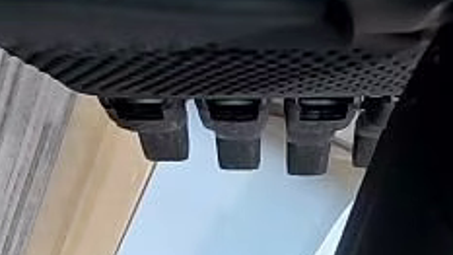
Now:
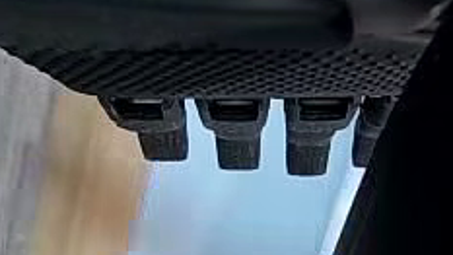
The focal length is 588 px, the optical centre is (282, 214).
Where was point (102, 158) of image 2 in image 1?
[108, 160]
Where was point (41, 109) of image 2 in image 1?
[65, 94]
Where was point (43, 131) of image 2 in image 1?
[64, 112]
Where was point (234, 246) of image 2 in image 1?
out of view
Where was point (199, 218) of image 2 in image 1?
[176, 252]
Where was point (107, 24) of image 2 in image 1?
on the gripper
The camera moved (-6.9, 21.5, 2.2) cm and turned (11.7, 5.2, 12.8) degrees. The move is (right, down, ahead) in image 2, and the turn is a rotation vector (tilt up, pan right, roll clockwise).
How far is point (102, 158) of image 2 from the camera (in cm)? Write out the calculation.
Same point in image 1: (108, 160)
Lens distortion: small
With the camera's turn undone = (108, 160) rotated by (-11.7, -5.2, -12.8) degrees = (52, 328)
Parallax in y = 328 - 158 = 170 px
Pixels from centre = 328 - 214 = 114 px
Depth = (focal length * move down - pixels from centre * move ahead) / parallax = (588 * 21.5 - 114 * 2.2) / 170 = (12642 - 250.8) / 170 = 12391.2 / 170 = 72.9 cm
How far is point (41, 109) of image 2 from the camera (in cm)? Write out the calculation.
Same point in image 1: (65, 94)
Lens distortion: small
With the camera's turn undone = (65, 94) rotated by (-11.7, -5.2, -12.8) degrees = (-3, 271)
Parallax in y = 271 - 109 = 162 px
Pixels from centre = 271 - 214 = 57 px
Depth = (focal length * move down - pixels from centre * move ahead) / parallax = (588 * 21.5 - 57 * 2.2) / 162 = (12642 - 125.4) / 162 = 12516.6 / 162 = 77.3 cm
